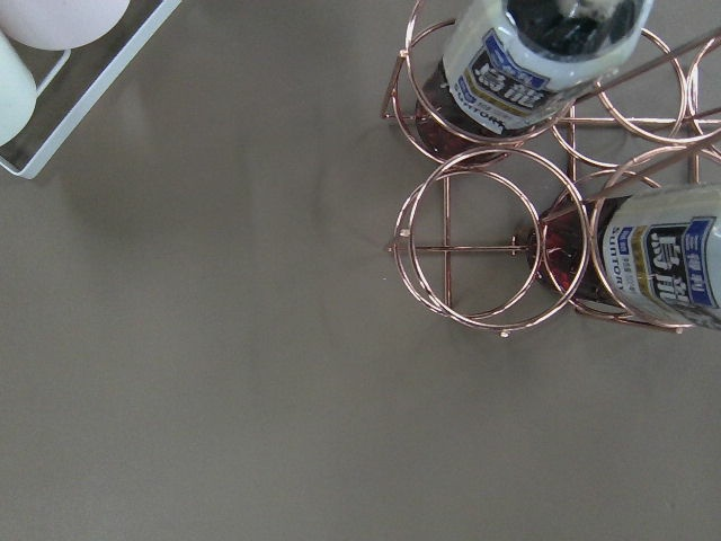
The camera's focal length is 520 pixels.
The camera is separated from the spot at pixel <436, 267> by three hundred fifty-eight millimetres.
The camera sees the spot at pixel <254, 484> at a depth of three hundred fifty-two millimetres.
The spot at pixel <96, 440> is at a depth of three hundred forty-nine millimetres.
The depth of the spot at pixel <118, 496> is three hundred forty-nine millimetres.
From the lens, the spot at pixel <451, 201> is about three hundred fifty-nine millimetres away.
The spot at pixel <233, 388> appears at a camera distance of three hundred fifty-two millimetres.
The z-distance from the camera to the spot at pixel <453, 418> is three hundred fifty-eight millimetres.
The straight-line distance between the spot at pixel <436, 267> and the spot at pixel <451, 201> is forty-seven millimetres.
